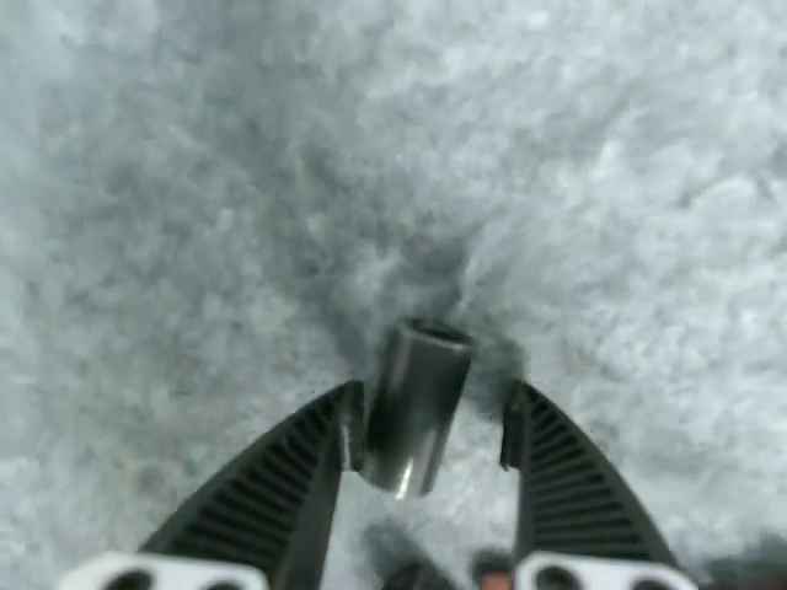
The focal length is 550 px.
How wide must the gripper open to fit around the dark metal sleeve @ 424,357? [mm] Roughly is fine.
=> 18 millimetres
How long does the dark metal sleeve @ 424,357 measure from end to end? [mm] Roughly is fine.
=> 39 millimetres
